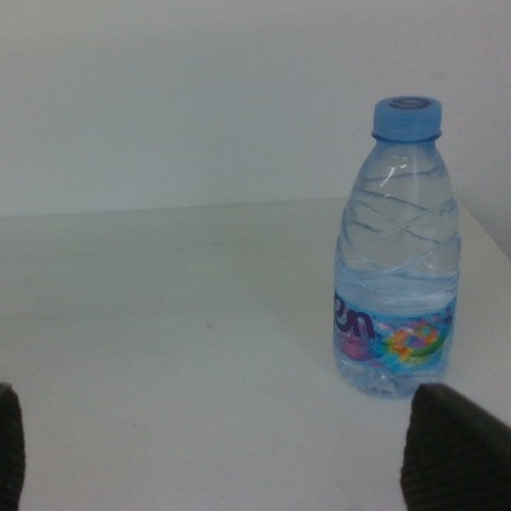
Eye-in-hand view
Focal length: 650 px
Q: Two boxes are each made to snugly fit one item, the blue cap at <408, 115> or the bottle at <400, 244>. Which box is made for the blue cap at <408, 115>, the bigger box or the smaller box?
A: the smaller box
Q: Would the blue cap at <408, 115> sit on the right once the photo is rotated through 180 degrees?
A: no
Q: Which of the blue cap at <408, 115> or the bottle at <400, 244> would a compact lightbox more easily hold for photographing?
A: the blue cap
